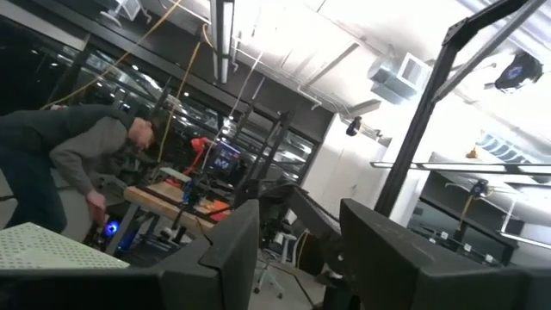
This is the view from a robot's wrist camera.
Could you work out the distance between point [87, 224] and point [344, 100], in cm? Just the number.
394
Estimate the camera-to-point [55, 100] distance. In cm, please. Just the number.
417
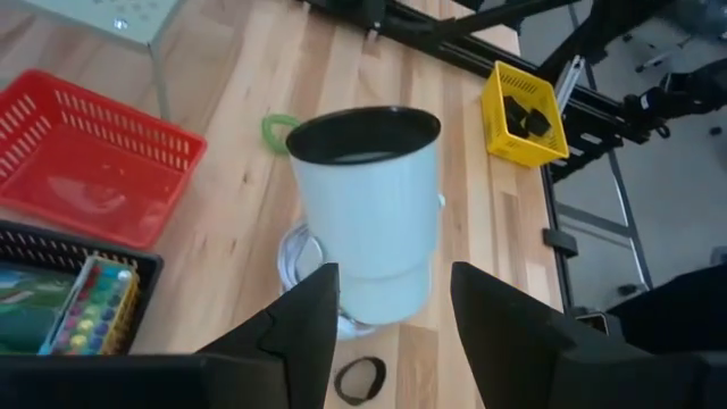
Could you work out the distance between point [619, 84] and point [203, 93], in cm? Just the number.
317
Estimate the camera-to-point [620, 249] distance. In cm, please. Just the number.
191
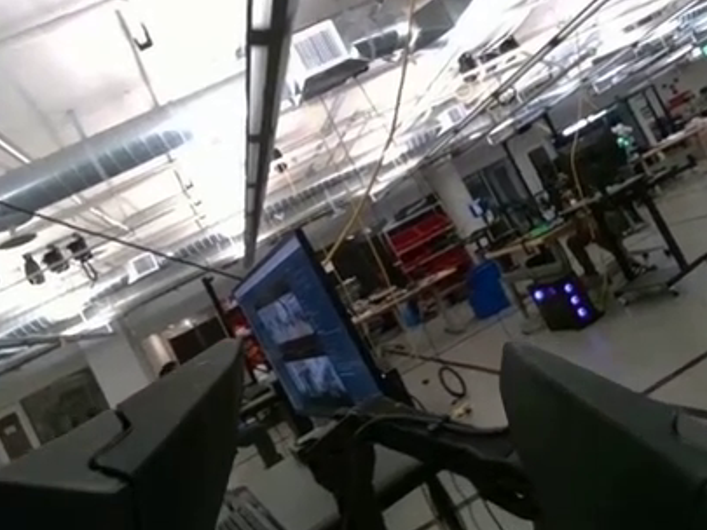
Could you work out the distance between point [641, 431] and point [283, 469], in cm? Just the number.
164
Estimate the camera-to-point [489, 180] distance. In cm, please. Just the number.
579
